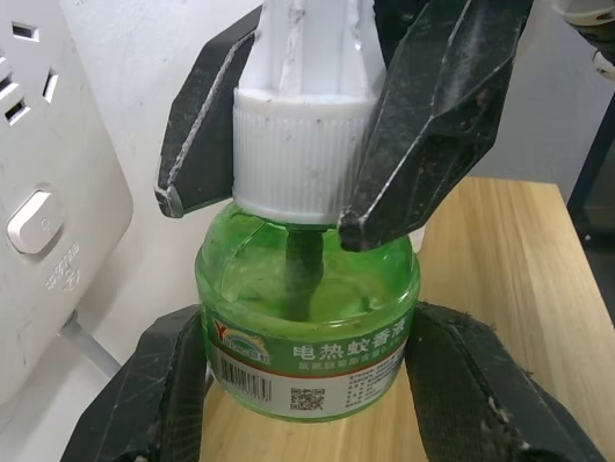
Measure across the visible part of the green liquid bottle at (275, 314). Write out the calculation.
Real span ≈ 3.7 cm
Edge pixels: (201, 299), (405, 340)
Span in pixels = √((405 - 201)² + (340 - 299)²) = 208 px
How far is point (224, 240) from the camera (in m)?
0.080
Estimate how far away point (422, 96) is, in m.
0.062
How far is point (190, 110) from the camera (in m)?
0.071
